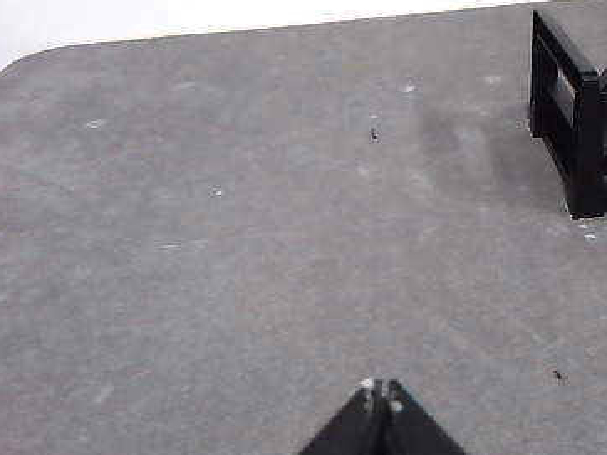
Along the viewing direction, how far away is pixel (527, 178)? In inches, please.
17.1
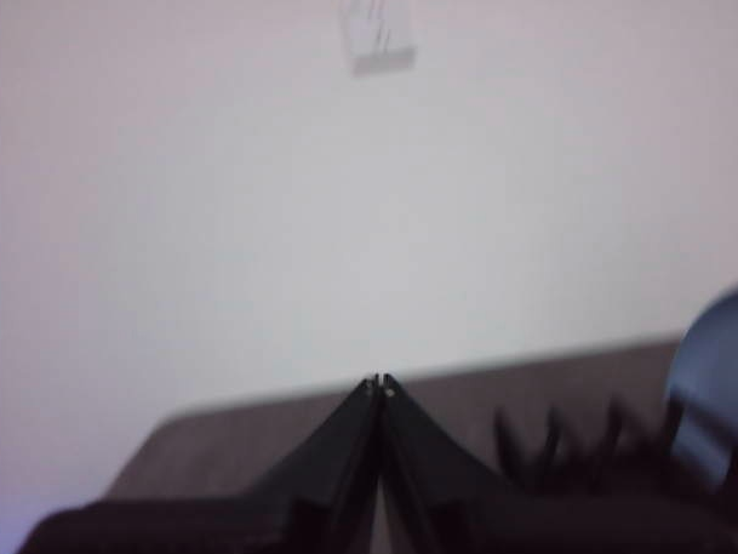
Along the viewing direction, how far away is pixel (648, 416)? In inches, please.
25.6
